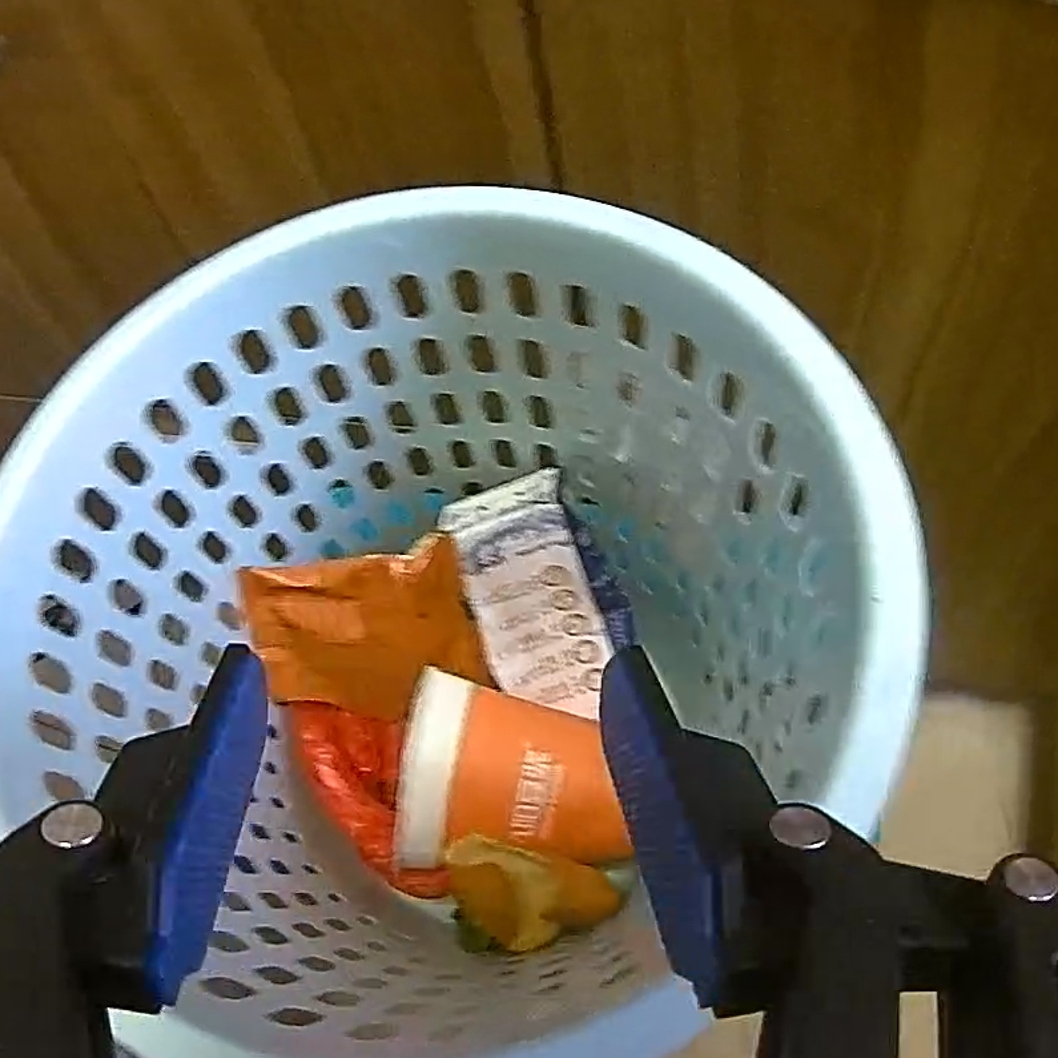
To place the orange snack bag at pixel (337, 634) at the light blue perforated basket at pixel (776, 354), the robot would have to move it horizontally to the right in the image.
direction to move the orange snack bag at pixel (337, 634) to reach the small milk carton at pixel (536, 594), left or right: right
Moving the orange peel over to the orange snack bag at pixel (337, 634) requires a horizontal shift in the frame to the left.
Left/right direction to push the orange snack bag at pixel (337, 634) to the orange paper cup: right.
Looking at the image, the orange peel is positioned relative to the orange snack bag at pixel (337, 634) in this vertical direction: down.
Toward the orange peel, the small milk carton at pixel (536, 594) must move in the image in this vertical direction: down.
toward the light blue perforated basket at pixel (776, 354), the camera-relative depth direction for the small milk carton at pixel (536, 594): closer
